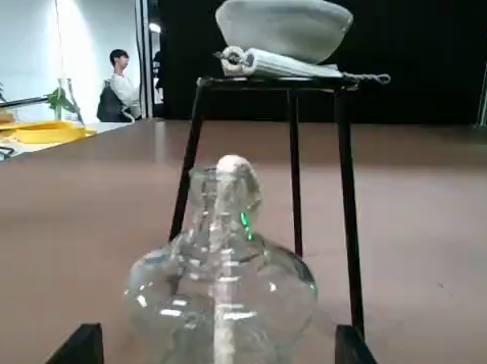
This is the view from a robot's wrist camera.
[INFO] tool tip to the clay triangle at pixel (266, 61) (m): 0.112
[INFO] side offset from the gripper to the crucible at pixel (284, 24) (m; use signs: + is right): 0.025
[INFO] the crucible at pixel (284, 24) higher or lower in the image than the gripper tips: higher
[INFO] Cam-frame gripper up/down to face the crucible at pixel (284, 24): up
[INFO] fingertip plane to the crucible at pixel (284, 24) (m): 0.028
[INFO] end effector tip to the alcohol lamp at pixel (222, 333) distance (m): 0.020
